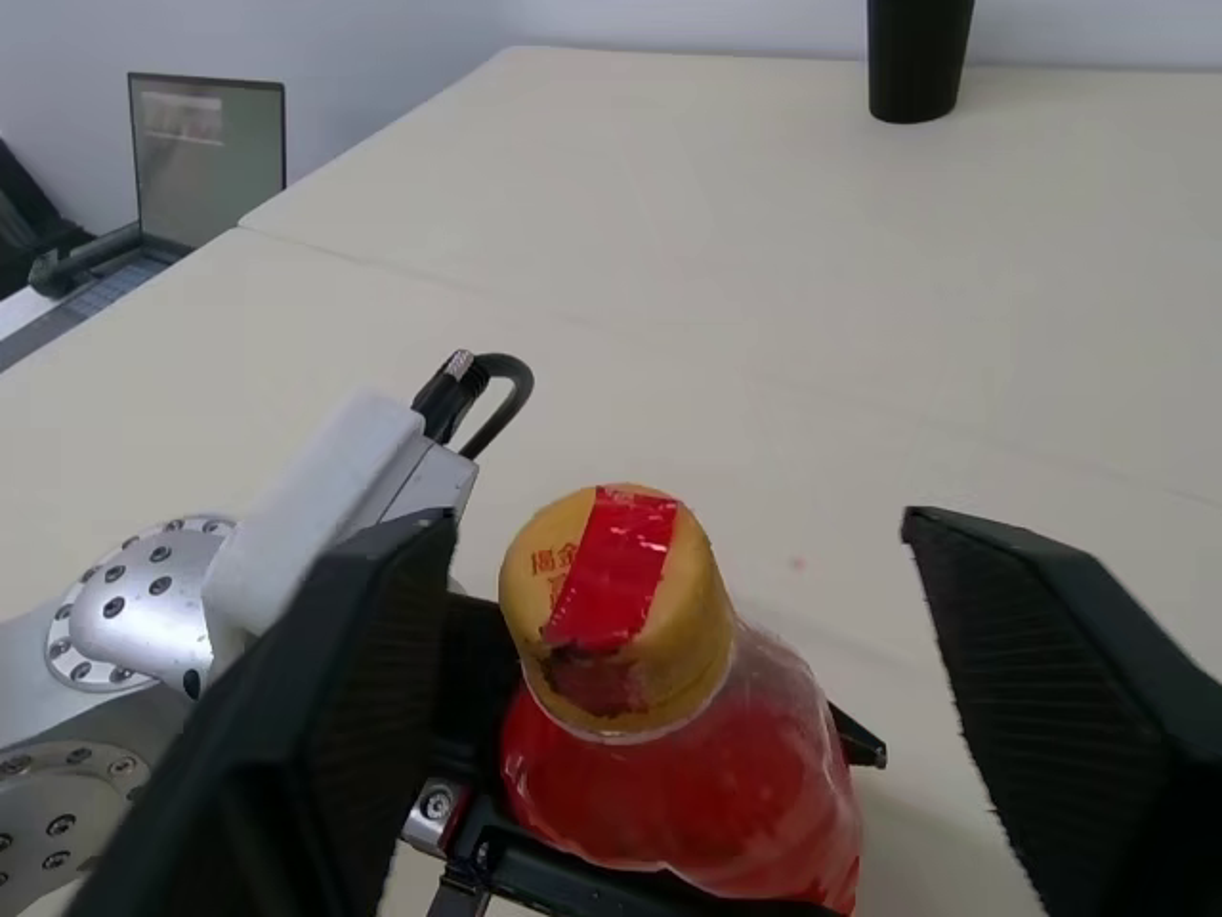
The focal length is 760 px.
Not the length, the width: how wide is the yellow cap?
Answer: Close to 0.027m.
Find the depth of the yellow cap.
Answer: Around 0.094m.
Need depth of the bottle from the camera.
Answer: The bottle sits about 0.112m away.
